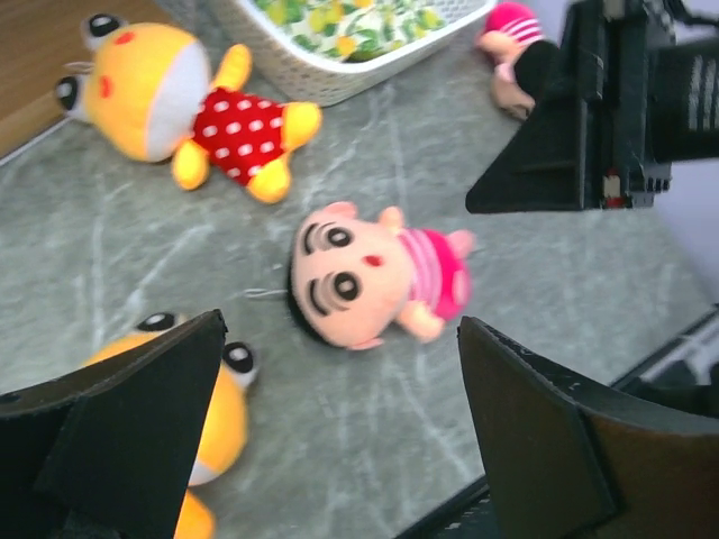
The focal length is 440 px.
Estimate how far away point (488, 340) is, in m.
0.118
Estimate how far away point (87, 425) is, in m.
0.076
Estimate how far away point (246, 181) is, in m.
0.394
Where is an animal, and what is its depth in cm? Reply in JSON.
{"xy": [151, 94], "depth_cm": 34.1}
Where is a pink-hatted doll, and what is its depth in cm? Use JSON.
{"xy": [361, 275], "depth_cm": 33.0}
